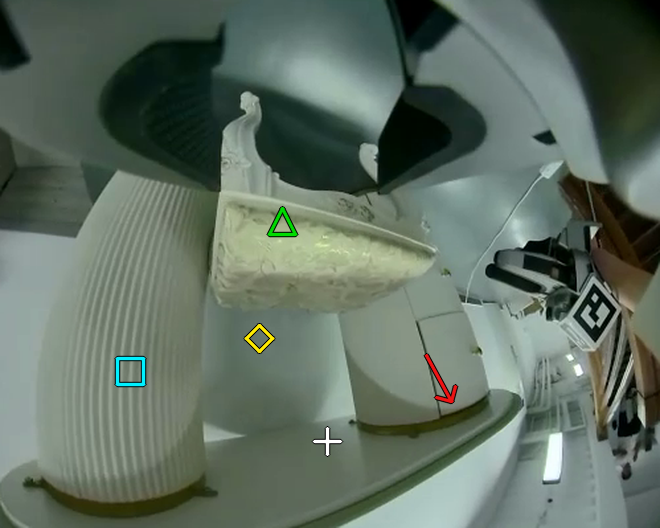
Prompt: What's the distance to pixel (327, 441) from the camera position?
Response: 39.0 cm

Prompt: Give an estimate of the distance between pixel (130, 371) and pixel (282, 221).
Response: 25.3 cm

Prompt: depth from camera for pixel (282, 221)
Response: 19.9 cm

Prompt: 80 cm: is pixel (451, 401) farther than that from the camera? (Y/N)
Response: N

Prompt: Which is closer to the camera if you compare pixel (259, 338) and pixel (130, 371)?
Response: pixel (130, 371)

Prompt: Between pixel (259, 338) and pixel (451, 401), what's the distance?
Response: 63.5 cm

